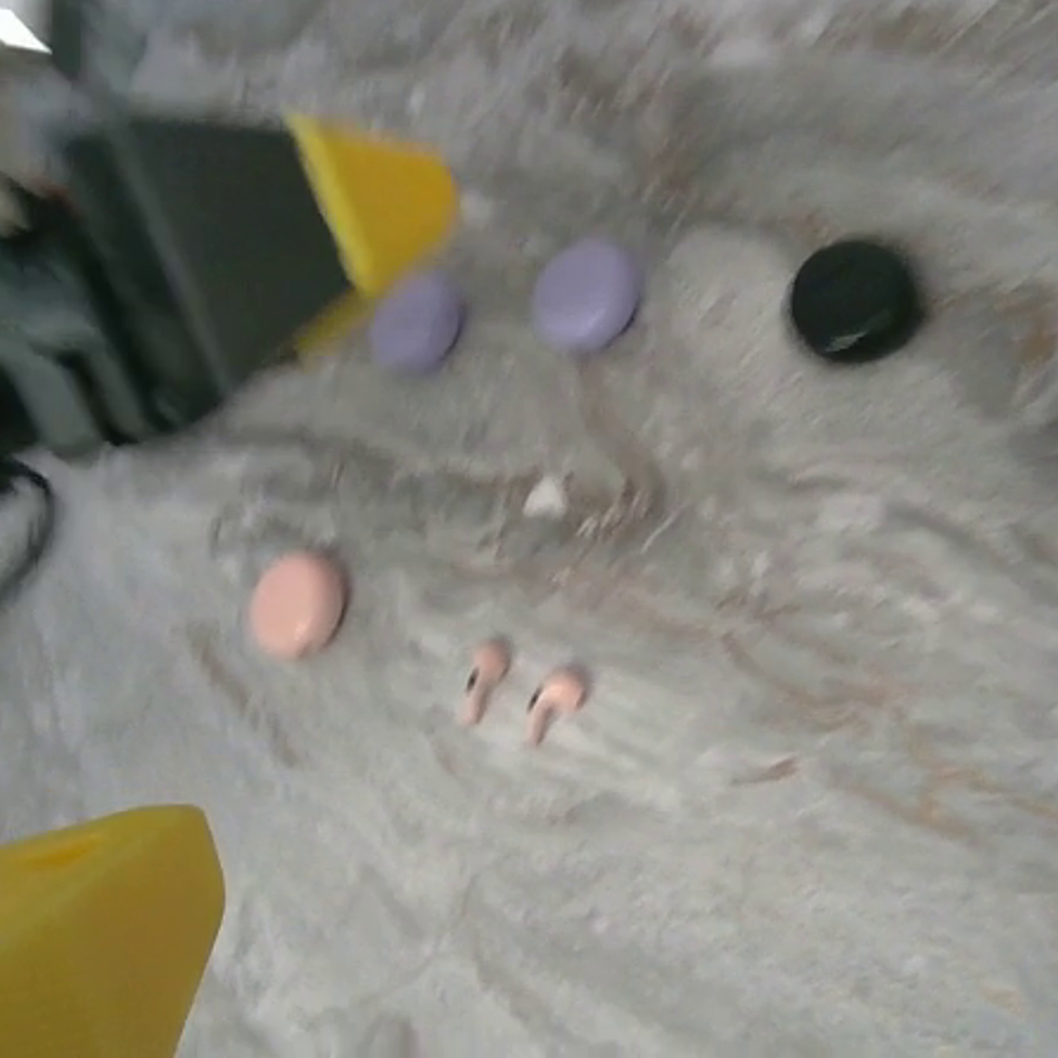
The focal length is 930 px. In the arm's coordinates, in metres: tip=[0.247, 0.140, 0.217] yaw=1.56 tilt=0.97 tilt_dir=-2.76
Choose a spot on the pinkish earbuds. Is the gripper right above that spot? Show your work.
Pinkish earbuds: at (487, 679)
Spot straight below the gripper: (1037, 878)
Offset right in the picture ≈ -0.191 m
Offset up in the picture ≈ 0.077 m
Picture right, in the arm's axes = (cos(yaw), sin(yaw)) = (cos(1.56), sin(1.56)) = (0.011, 1.000)
Picture up, in the arm's axes = (-sin(yaw), cos(yaw)) = (-1.000, 0.011)
Move = offset right × picture right + offset up × picture up = -0.191 × (0.011, 1.000) + 0.077 × (-1.000, 0.011) = (-0.079, -0.190) m
Goal = tip + move = (0.247, 0.140) + (-0.079, -0.190) = (0.168, -0.050) m
Length of the move = √((-0.079)² + (-0.190)²) = 0.206 m
Lined up (within 0.02 m)? 0.206 ≥ 0.02, so no
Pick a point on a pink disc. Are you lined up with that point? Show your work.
Pink disc: at (297, 603)
Spot straight below the gripper: (1037, 878)
Offset right in the picture ≈ -0.293 m
Offset up in the picture ≈ 0.122 m
Picture right, in the arm's axes = (cos(yaw), sin(yaw)) = (cos(1.56), sin(1.56)) = (0.011, 1.000)
Picture up, in the arm's axes = (-sin(yaw), cos(yaw)) = (-1.000, 0.011)
Move = offset right × picture right + offset up × picture up = -0.293 × (0.011, 1.000) + 0.122 × (-1.000, 0.011) = (-0.125, -0.292) m
Goal = tip + move = (0.247, 0.140) + (-0.125, -0.292) = (0.122, -0.152) m
Length of the move = √((-0.125)² + (-0.292)²) = 0.318 m
Lined up (within 0.02 m)? 0.318 ≥ 0.02, so no
